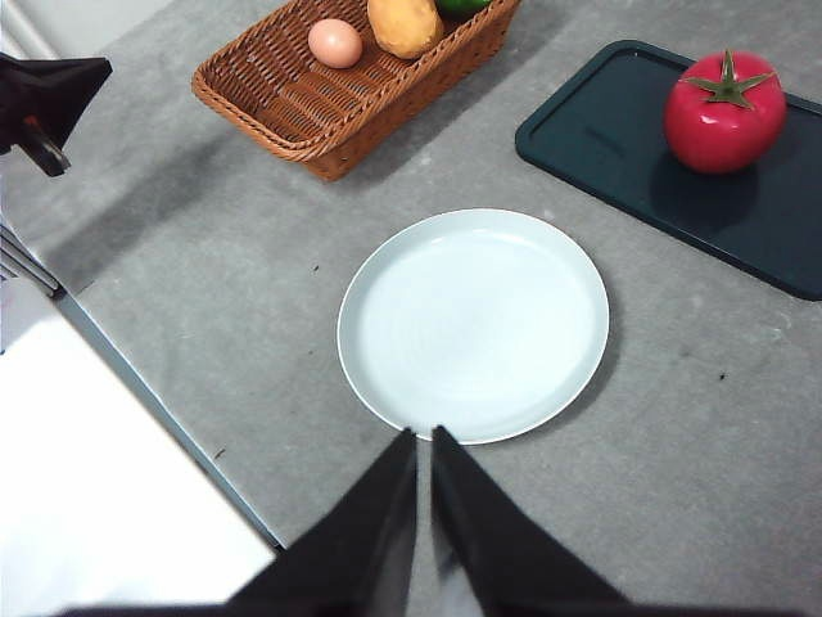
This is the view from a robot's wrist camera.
Q: Lit by the same flash from equal distance, which of the white plate at [472, 324] or the tomato at [726, 102] would block more of the light?
a: the white plate
b: the tomato
A: a
Q: If the frame were rotated by two half-turns, where would the beige egg at [335, 44] sit relative to the tomato at [726, 102], left or right?
a: right
b: left
A: b
Q: Would a negative result for the width of the tomato at [726, 102] minus the width of the white plate at [472, 324] indicate a calculation mistake?
a: no
b: yes
A: a
Q: To move the tomato at [726, 102] farther from the middle of the picture, which way would it have to go, right or left?
a: left
b: right
A: b
